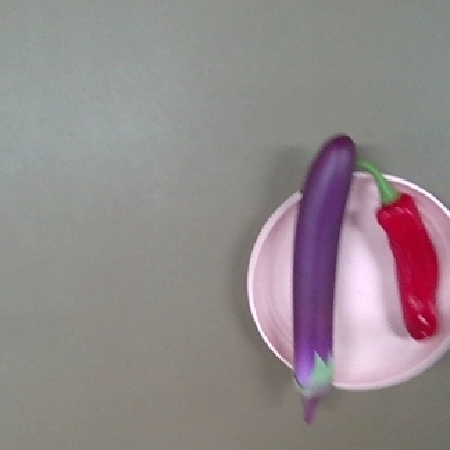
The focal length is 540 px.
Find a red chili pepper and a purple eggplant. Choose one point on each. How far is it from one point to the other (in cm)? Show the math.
Red chili pepper: pixel (413, 253), depth ≈ 45.7 cm
Purple eggplant: pixel (321, 259), depth ≈ 44.4 cm
Difference in the image plane ≈ 8.1 cm
Depth difference = 45.7 − 44.4 = 1.3 cm
Total distance = √(difference in the image plane² + depth difference²) = √(8.1² + 1.3²) = 8.2 cm
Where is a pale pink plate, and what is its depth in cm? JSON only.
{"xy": [361, 347], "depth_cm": 51.6}
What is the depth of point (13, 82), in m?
0.507
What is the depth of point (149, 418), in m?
0.565
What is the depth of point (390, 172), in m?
0.487
